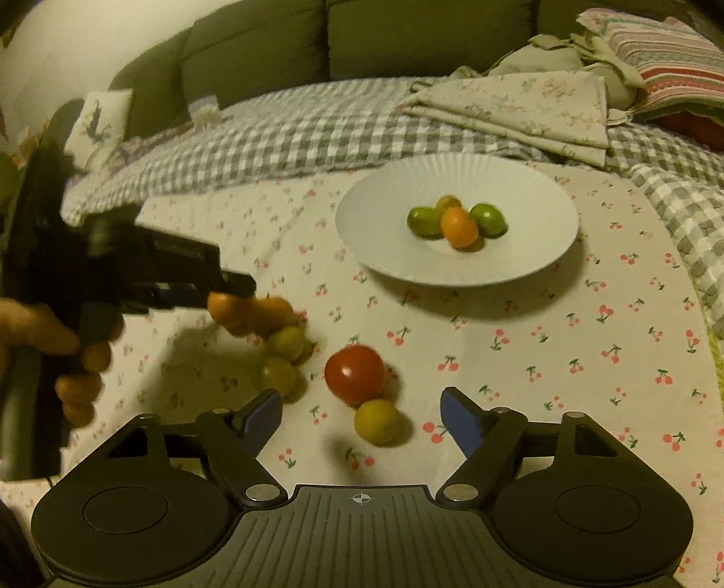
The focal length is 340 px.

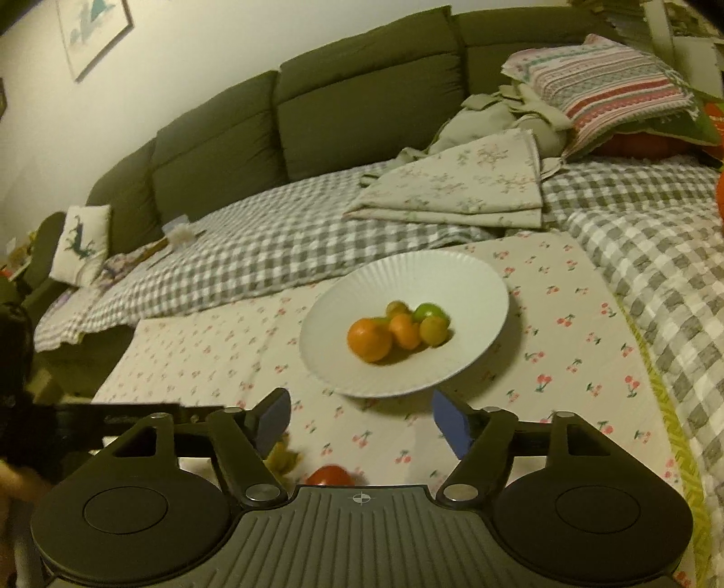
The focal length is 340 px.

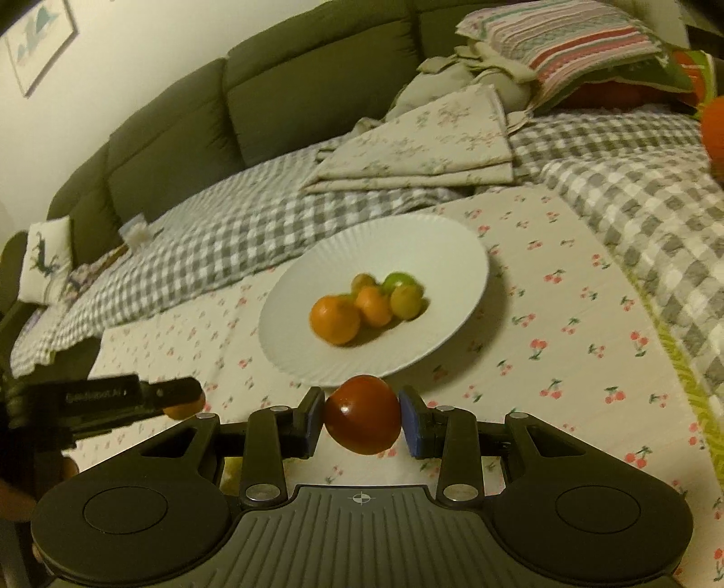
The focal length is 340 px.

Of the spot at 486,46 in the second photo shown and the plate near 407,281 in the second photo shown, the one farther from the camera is the spot at 486,46 in the second photo shown.
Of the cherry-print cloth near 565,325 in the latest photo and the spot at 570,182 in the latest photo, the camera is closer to the cherry-print cloth near 565,325 in the latest photo.
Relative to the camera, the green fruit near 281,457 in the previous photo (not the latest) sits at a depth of 265 mm.
